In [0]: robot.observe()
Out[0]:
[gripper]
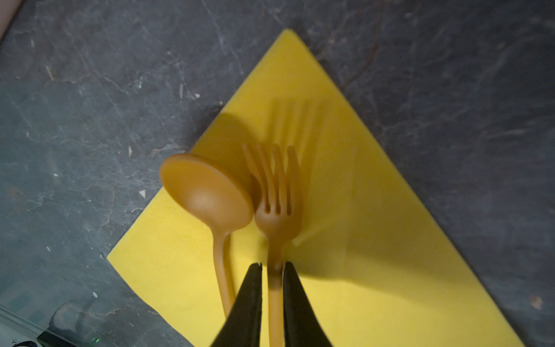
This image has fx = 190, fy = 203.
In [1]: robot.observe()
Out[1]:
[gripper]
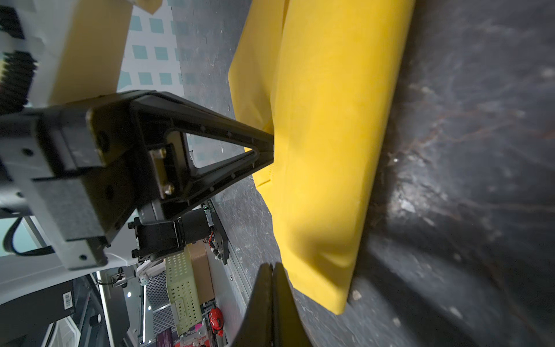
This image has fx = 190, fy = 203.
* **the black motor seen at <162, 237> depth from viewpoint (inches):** 14
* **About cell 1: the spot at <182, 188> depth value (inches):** 5
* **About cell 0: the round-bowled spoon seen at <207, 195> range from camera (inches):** 3
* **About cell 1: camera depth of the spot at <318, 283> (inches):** 4
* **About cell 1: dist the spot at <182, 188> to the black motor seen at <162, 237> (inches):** 12
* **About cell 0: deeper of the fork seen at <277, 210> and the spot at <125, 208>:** spot at <125, 208>
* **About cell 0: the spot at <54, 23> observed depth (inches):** 3
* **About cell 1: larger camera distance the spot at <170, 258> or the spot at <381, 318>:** spot at <170, 258>
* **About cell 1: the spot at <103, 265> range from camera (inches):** 4
